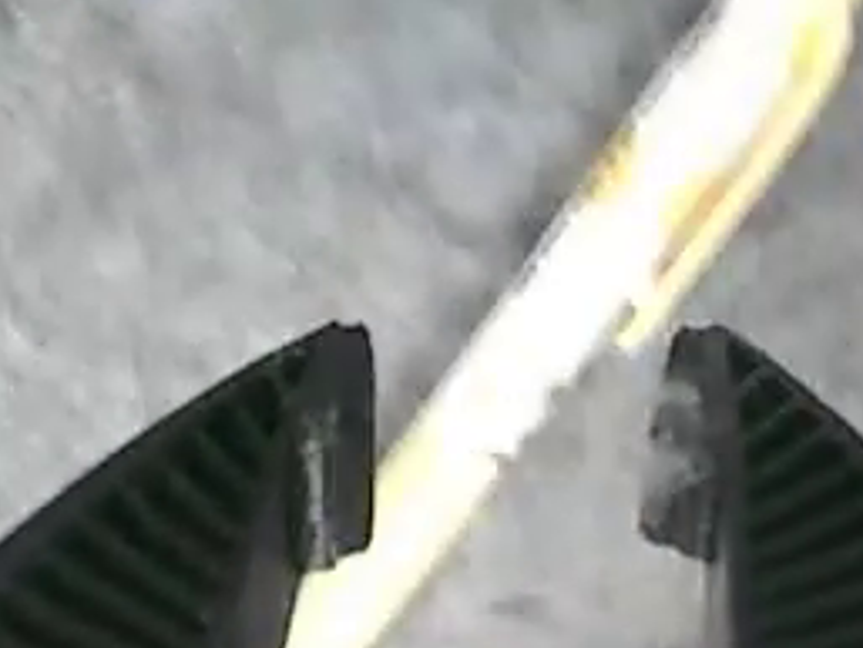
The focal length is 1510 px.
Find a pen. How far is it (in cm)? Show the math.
Position in the image: (690, 149)
Endpoints: (527, 263), (642, 345)
Apparent size = √((642 - 527)² + (345 - 263)²) = 141 px
Actual size ≈ 1.6 cm
Depth = focal length · actual size / apparent size = 1510 · 1.6 / 141 = 17.1 cm
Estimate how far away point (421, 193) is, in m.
0.164
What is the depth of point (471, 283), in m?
0.168
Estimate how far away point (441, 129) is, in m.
0.161
